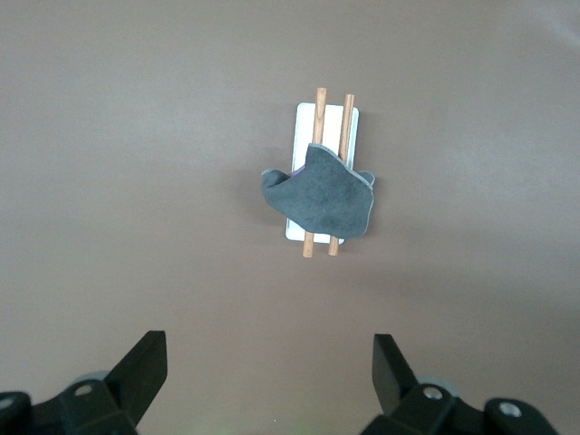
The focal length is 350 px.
Q1. How far should the hand move laterally to line up with the wooden rod at <321, 92>? Reply in plain English.
A1. With respect to the gripper tips, the lateral displacement of the wooden rod at <321, 92> is 5 cm to the right.

Q2. How far should the hand move laterally to line up with the cloth at <327, 198>? Reply in plain English.
A2. With respect to the gripper tips, the lateral displacement of the cloth at <327, 198> is 6 cm to the right.

Q3. How far is it, along the gripper's heading, from the fingertips to the wooden rod at <321, 92>? Reply in plain English.
A3. Moving straight along its axis, the tool tip reaches the level of the wooden rod at <321, 92> after 34 cm.

Q4. Up or down in the image to point at the cloth at <327, 198>? Reply in plain English.
A4. To point straight at the cloth at <327, 198>, the robot's hand shifts in its camera picture up.

Q5. In the wrist-mounted camera's picture, how far above or below the tool's aim does the wooden rod at <321, 92> appear? Reply in plain English.
A5. Relative to where the jaws point in the wrist view, the wooden rod at <321, 92> is 21 cm up.

